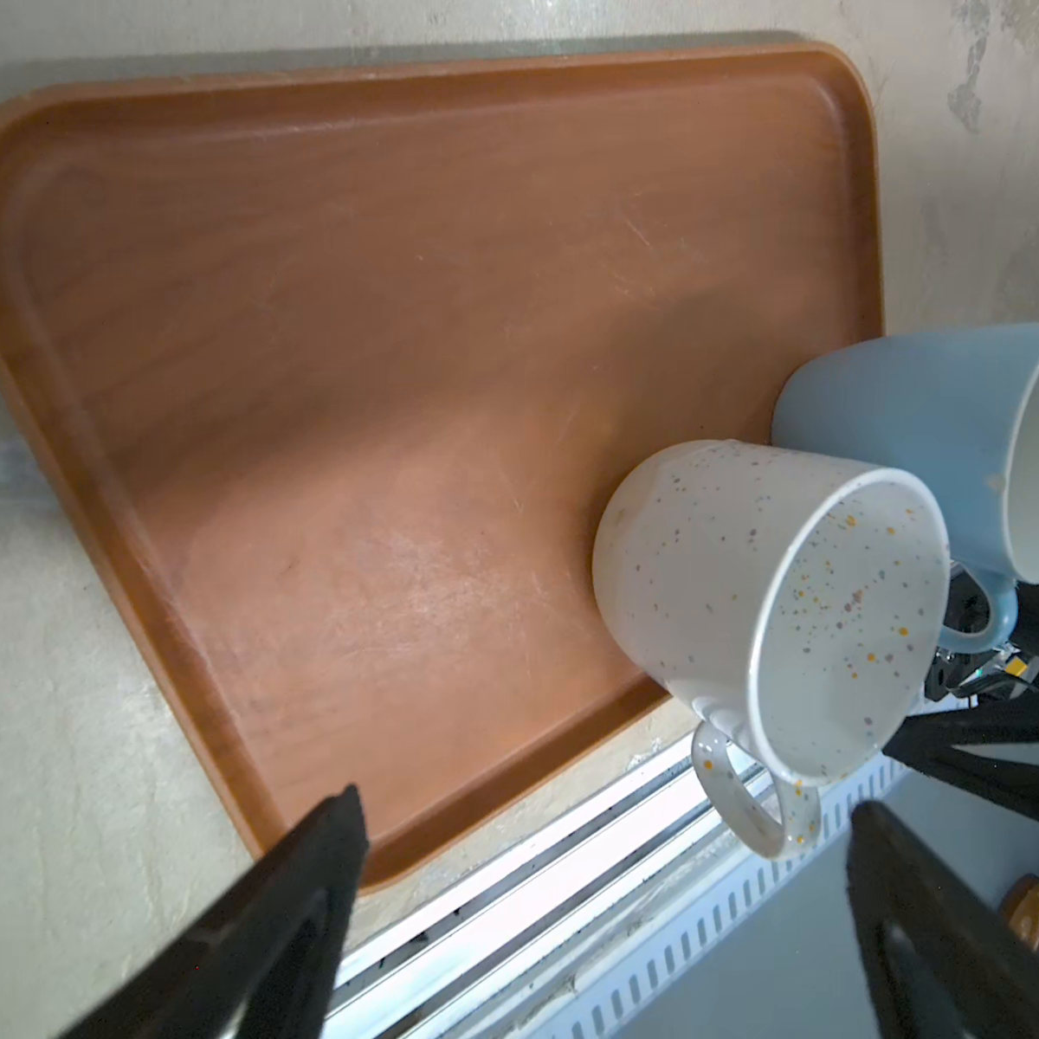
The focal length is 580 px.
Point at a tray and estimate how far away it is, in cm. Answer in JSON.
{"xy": [345, 360], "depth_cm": 17.1}
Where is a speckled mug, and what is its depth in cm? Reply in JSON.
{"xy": [704, 558], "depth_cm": 16.7}
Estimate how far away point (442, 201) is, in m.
0.177
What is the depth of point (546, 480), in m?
0.212
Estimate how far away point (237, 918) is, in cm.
6.8
